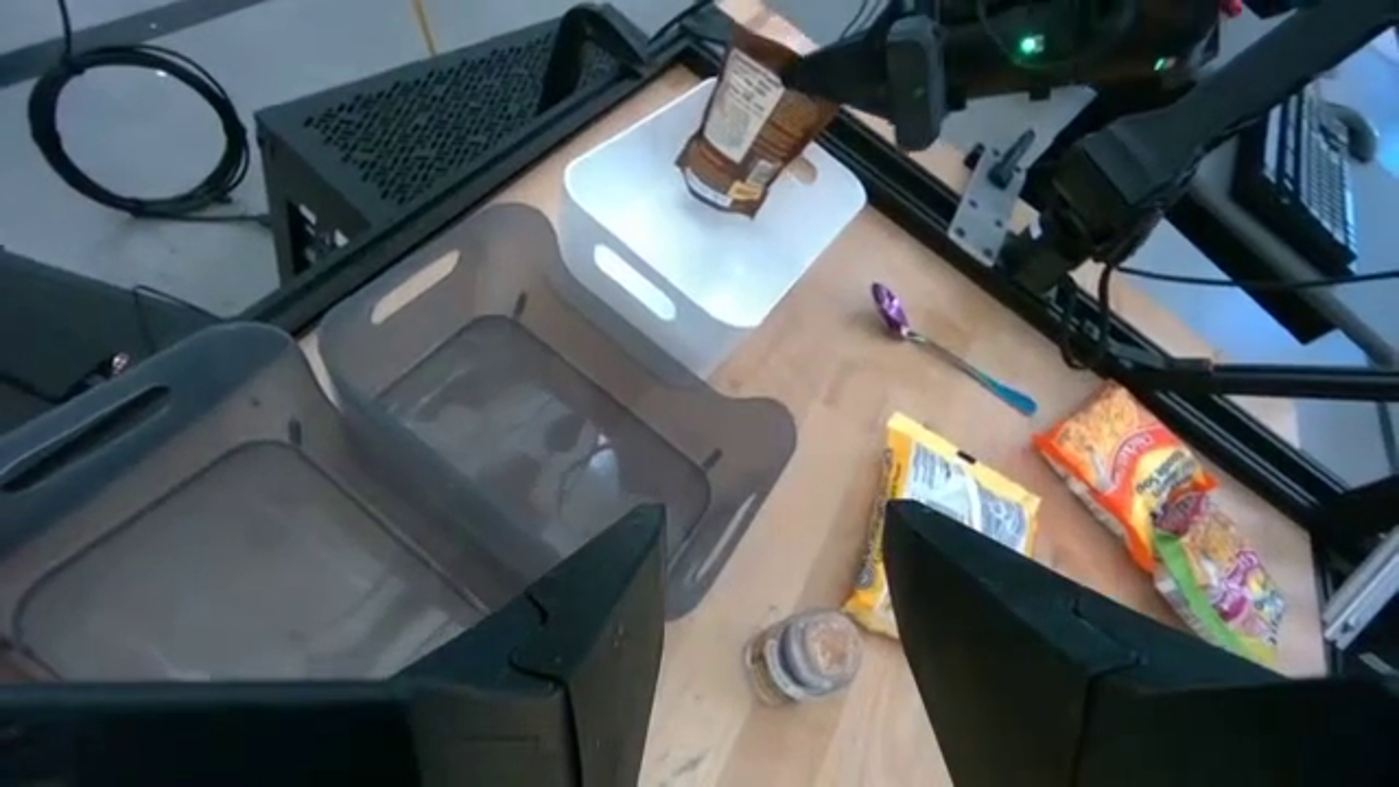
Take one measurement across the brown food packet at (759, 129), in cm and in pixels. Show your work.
Actual size ≈ 10.7 cm
Edge pixels: (724, 211), (794, 51)
Size in the image = √((794 - 724)² + (211 - 51)²) = 175 px
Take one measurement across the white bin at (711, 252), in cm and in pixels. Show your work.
Actual size ≈ 15.0 cm
Edge pixels: (613, 138), (785, 289)
Size in the image = √((785 - 613)² + (289 - 138)²) = 229 px
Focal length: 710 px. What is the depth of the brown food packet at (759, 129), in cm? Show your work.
Depth = focal length · actual size / size in the image = 710 · 10.7 / 175 = 43.4 cm
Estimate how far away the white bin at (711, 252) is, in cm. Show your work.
Depth = focal length · actual size / size in the image = 710 · 15.0 / 229 = 46.5 cm
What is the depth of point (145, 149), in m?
1.290
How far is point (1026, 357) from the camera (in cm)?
61.0
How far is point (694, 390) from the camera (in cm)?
38.8
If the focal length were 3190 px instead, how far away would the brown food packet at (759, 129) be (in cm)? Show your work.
Depth = focal length · actual size / size in the image = 3190 · 10.7 / 175 = 195.0 cm
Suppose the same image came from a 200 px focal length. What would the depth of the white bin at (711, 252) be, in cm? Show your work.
Depth = focal length · actual size / size in the image = 200 · 15.0 / 229 = 13.1 cm
